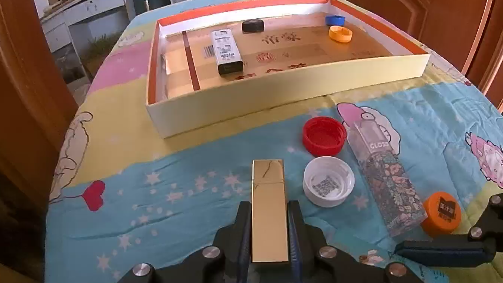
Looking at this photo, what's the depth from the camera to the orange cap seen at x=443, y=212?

That's 10.9 centimeters.

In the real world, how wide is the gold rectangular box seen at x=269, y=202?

1.7 centimeters

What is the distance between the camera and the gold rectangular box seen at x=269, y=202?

The depth is 11.4 centimeters.

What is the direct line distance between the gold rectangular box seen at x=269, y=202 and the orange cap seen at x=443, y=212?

Somewhere around 11.0 centimeters.

